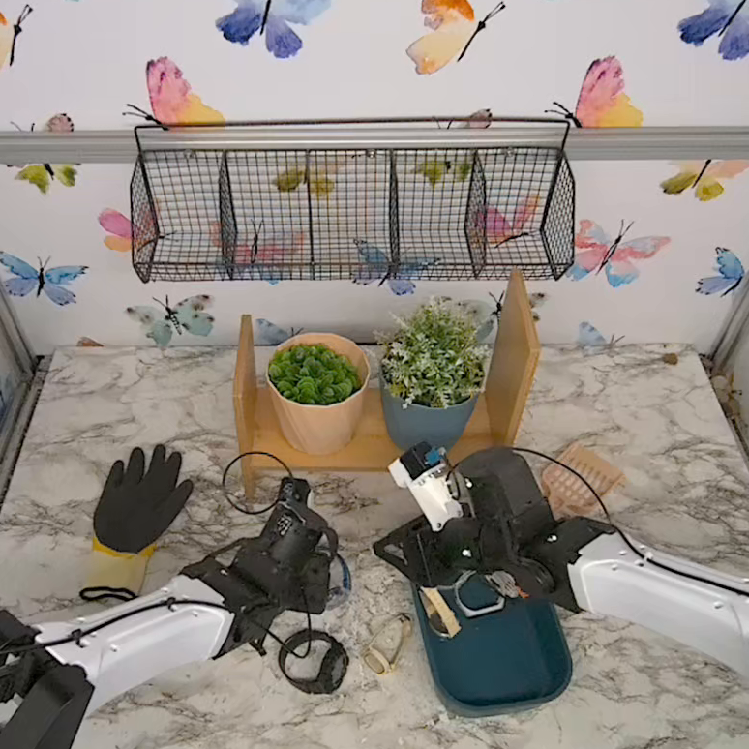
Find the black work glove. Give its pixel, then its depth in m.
(137, 494), 1.036 m
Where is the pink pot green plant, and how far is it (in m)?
(317, 383), 0.930 m
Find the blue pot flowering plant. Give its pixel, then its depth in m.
(433, 361), 0.902 m
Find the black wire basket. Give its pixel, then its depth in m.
(500, 200), 0.996 m
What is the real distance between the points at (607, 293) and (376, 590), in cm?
61.3
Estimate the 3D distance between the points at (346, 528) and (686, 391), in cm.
61.4
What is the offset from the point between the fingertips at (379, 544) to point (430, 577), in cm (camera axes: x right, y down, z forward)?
4.7, 1.9, -9.9
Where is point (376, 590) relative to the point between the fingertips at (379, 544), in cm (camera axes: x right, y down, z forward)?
0.2, 7.7, 10.1
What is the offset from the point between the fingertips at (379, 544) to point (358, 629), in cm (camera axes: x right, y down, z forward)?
-2.4, 11.8, 6.2
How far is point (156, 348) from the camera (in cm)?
125.0
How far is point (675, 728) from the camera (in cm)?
85.4
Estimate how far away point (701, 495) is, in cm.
105.6
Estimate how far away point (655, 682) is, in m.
0.888
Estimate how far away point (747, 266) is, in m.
1.126
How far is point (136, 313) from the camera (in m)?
1.212
